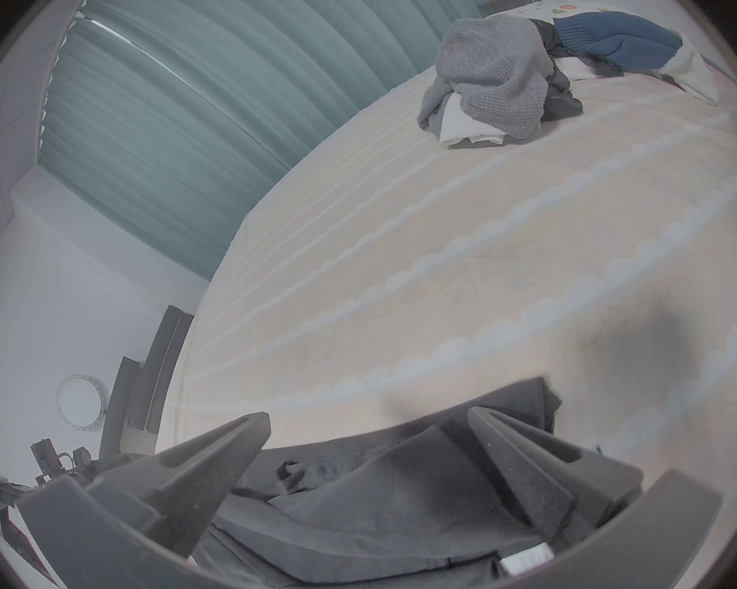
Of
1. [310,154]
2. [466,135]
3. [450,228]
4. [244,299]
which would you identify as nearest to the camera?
[450,228]

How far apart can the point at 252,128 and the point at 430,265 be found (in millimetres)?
1539

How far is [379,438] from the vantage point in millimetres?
118

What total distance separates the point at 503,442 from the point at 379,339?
11.3 centimetres

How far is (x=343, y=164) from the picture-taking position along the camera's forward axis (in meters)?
0.464

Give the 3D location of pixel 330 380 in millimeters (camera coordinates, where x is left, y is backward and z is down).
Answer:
(31, -173, 71)

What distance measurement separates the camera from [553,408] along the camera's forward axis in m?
0.078

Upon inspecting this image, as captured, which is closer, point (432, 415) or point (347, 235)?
point (432, 415)

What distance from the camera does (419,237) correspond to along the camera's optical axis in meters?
0.192

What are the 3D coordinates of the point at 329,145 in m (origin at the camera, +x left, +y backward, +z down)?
(0.150, -0.756, -0.579)

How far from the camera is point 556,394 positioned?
8.1cm

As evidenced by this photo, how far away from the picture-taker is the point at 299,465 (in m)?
0.133

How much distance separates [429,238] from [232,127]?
1575mm

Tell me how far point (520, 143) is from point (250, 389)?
41.2cm

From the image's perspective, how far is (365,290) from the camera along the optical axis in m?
0.202

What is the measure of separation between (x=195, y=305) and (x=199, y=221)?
90.5 centimetres

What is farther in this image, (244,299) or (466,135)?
(244,299)

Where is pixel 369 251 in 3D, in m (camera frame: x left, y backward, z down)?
(-0.001, -0.228, -0.045)

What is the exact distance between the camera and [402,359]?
0.472 feet

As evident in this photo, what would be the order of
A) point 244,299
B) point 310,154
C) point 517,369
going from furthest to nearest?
1. point 310,154
2. point 244,299
3. point 517,369

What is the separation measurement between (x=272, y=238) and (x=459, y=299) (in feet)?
1.608

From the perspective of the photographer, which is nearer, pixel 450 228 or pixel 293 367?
pixel 450 228

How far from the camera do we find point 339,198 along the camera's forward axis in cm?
35.9
